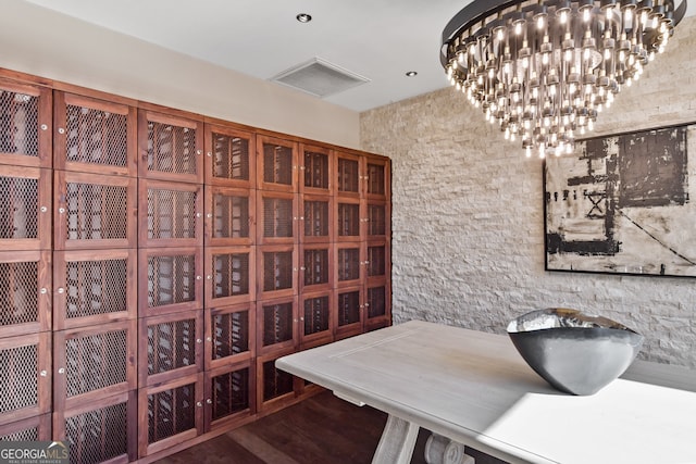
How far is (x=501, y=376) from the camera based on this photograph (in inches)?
67.8

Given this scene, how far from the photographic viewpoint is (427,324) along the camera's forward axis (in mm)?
2645

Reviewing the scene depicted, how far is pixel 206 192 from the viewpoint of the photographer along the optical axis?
2.70 meters

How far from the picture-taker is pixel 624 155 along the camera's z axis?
2.77 meters

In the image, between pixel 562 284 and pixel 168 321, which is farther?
pixel 562 284

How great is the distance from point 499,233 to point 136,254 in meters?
2.74

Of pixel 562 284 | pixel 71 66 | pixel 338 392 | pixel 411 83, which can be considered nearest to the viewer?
pixel 338 392

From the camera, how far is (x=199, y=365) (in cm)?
266

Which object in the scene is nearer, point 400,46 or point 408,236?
point 400,46

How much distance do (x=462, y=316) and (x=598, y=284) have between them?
112 centimetres

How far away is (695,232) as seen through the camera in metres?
2.51

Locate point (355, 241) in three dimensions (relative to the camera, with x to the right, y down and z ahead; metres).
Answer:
(0.07, 0.09, 3.79)

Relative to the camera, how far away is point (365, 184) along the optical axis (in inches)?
154

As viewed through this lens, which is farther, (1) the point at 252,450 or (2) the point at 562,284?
(2) the point at 562,284

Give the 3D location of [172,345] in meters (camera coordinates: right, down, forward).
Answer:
(-1.12, 0.72, 2.56)

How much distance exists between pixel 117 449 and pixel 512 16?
2960 millimetres

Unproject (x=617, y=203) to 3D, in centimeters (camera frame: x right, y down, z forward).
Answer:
(187, -20, 279)

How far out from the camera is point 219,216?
9.13ft

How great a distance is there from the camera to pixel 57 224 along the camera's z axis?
82.7 inches

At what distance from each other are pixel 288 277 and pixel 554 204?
7.01ft

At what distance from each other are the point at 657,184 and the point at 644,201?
13 centimetres

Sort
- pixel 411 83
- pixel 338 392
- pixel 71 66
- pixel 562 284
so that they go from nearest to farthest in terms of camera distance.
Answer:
pixel 338 392
pixel 71 66
pixel 562 284
pixel 411 83

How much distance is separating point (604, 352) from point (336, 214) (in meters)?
2.45
